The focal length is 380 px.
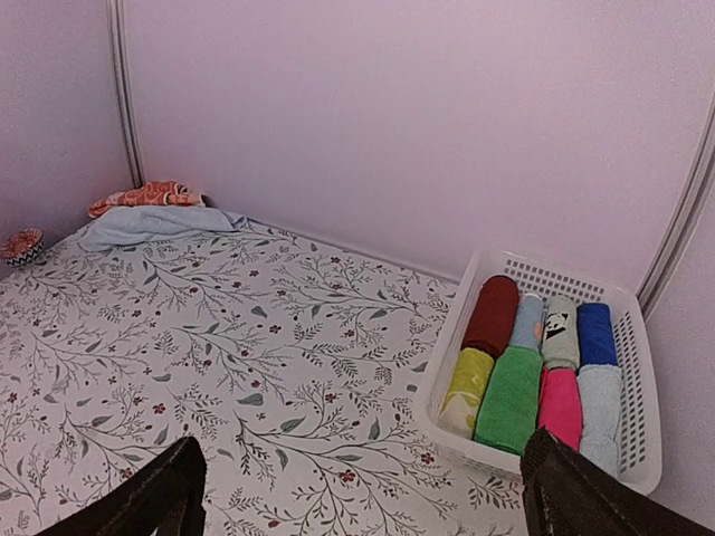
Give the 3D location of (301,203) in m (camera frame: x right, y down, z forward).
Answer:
(-0.114, -0.120, 0.730)

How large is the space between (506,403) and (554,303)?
22.0cm

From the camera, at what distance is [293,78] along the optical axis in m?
0.60

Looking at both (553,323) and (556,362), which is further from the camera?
(553,323)

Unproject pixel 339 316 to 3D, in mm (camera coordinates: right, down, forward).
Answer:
(-30, 76, 563)

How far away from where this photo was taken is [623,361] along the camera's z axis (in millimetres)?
404

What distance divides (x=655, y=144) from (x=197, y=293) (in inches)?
28.94

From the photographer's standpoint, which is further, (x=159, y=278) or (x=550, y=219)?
(x=159, y=278)

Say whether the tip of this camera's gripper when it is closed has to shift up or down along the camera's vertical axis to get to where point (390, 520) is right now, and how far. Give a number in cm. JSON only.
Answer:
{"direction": "down", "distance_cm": 20.2}

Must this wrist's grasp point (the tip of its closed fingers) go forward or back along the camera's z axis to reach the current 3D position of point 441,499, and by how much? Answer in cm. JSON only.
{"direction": "forward", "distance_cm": 24.6}

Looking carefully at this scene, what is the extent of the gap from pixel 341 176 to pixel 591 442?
1.822ft

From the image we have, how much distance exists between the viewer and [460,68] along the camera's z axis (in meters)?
0.48

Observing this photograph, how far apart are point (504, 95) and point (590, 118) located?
127 mm

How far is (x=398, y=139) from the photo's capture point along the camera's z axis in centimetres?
57.9

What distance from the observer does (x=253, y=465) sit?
0.36 meters

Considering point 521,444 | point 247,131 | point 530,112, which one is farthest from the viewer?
point 247,131

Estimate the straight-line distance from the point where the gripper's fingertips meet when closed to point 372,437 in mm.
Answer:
341

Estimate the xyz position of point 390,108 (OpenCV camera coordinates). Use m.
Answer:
(0.048, -0.243, 0.557)

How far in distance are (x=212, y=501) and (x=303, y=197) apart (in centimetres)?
55.0

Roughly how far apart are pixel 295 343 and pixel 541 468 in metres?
0.46

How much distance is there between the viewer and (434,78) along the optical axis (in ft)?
1.65

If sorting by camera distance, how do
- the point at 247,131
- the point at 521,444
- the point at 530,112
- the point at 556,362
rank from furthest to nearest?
the point at 247,131 → the point at 530,112 → the point at 556,362 → the point at 521,444

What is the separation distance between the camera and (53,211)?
71.2 cm

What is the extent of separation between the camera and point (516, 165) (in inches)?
20.37

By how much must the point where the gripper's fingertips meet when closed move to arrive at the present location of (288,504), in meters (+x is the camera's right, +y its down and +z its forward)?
(-0.073, 0.190, 0.236)

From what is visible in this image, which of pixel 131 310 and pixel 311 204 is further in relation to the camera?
pixel 311 204

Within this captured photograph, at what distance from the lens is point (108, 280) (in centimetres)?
59.4
